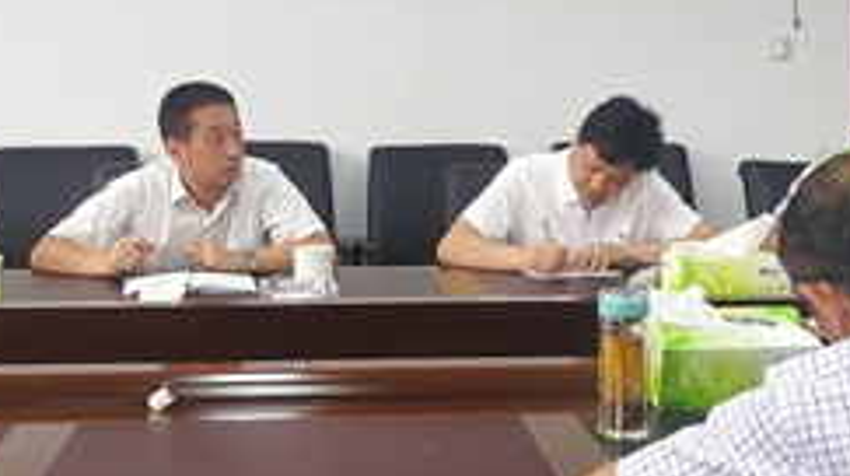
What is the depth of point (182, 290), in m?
2.698
